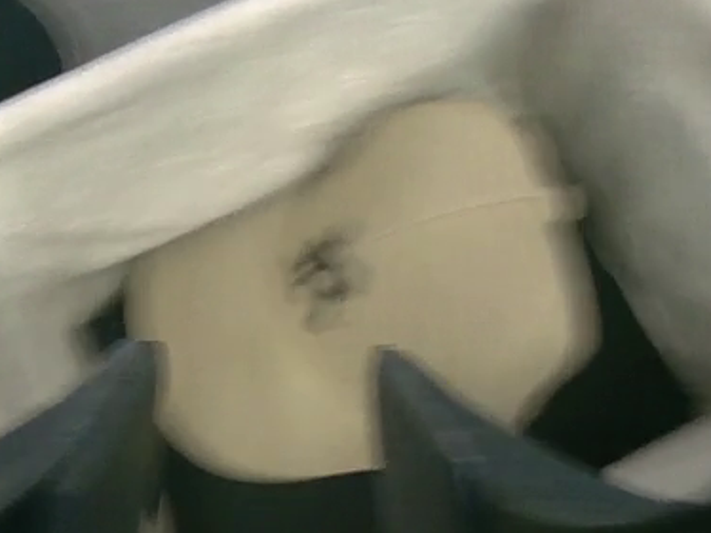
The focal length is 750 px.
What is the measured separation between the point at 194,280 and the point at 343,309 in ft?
0.312

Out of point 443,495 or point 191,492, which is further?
point 191,492

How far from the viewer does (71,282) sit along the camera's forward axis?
386 millimetres

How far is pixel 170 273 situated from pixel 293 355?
0.278ft

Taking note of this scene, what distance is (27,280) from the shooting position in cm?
35.0

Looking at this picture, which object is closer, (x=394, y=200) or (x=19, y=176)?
(x=19, y=176)

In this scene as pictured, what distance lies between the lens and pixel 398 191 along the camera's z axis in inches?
13.00

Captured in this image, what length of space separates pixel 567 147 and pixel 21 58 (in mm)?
299

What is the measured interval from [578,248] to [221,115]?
8.81 inches

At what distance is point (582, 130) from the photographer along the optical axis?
384mm

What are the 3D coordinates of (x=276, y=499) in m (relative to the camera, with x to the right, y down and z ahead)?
(-0.042, 0.123, 0.390)

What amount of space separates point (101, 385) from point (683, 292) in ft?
1.067

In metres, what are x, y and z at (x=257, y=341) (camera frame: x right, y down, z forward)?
(-0.050, 0.038, 0.379)

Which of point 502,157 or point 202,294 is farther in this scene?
point 202,294

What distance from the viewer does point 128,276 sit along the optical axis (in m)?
0.409

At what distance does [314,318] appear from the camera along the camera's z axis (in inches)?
14.09

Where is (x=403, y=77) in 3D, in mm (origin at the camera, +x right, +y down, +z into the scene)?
(22, -87, 347)

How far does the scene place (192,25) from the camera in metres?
0.252

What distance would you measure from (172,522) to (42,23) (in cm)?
27.9

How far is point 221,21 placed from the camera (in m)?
0.253

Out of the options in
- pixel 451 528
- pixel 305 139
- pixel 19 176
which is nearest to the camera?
pixel 451 528

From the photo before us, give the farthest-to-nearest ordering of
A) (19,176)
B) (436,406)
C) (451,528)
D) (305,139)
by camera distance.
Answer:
(305,139) > (19,176) > (436,406) > (451,528)

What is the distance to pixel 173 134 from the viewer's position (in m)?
0.292
